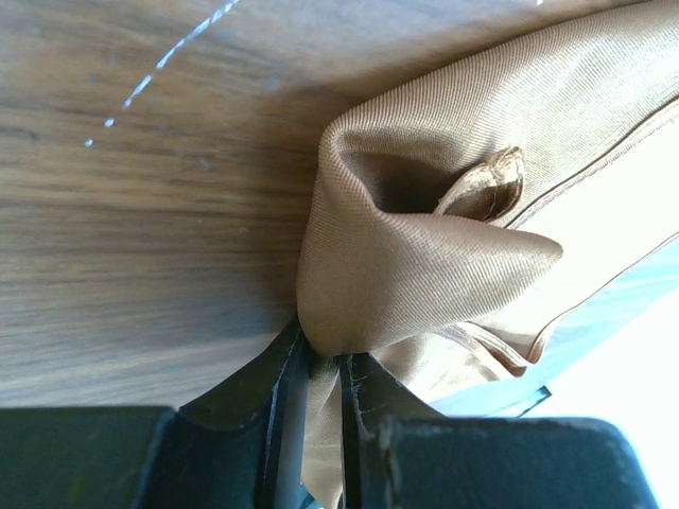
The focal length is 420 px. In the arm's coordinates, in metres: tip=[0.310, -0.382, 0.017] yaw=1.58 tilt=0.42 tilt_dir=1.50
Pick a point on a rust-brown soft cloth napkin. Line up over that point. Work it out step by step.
Rust-brown soft cloth napkin: pixel (491, 190)
Where the gripper would land: (318, 315)
Error right in the picture ~ 0.053 m
Error up in the picture ~ 0.050 m
Picture right, in the arm's axes = (cos(yaw), sin(yaw)) = (cos(1.58), sin(1.58)) = (-0.009, 1.000)
Picture up, in the arm's axes = (-sin(yaw), cos(yaw)) = (-1.000, -0.009)
Move = error right * picture right + error up * picture up = 0.053 * (-0.009, 1.000) + 0.050 * (-1.000, -0.009) = (-0.050, 0.053) m
Target = tip + move = (0.310, -0.382) + (-0.050, 0.053) = (0.260, -0.329) m
Distance to move = sqrt((-0.050)**2 + 0.053**2) = 0.073 m
Already lined up (within 0.02 m)? 0.073 >= 0.02, so no
